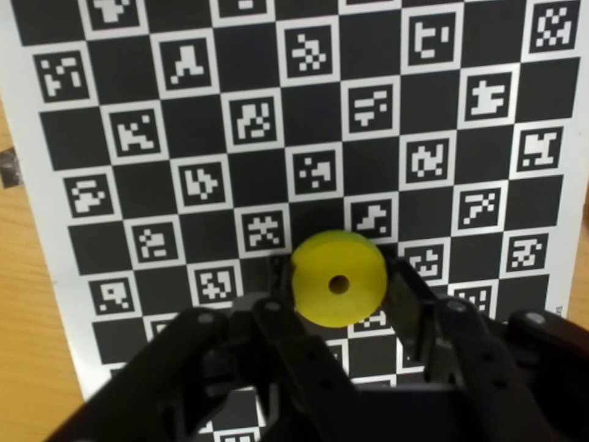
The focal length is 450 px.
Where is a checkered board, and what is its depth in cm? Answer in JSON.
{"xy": [261, 177], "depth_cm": 15.7}
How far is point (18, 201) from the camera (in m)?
0.178
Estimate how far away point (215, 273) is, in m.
0.169
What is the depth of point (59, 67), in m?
0.143
